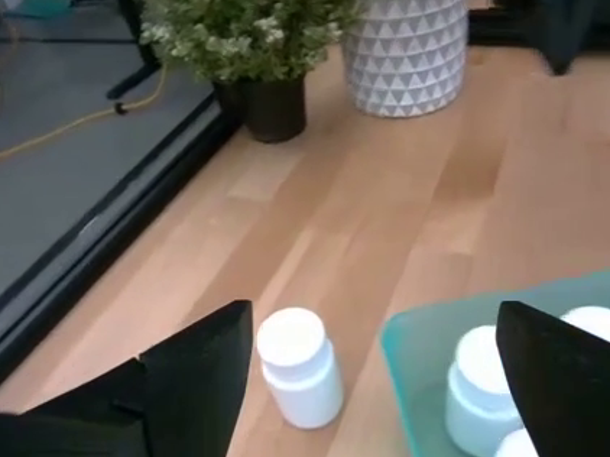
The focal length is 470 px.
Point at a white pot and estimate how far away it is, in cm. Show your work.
Pixel: (406, 41)
Edges: (343, 47), (466, 47)
Span in the image = 466 - 343 = 123 px
Physical span: about 12.4 cm
Distance = focal length * physical span / span in the image = 470 * 12.4 / 123 = 47.4 cm
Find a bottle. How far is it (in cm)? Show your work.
Pixel: (301, 369)
Edges: (265, 378), (335, 359)
Span in the image = sqrt((335 - 265)^2 + (378 - 359)^2) = 73 px
Physical span: about 3.7 cm
Distance = focal length * physical span / span in the image = 470 * 3.7 / 73 = 23.8 cm
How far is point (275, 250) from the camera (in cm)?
38.1
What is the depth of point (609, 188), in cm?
37.6
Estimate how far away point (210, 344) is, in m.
0.082
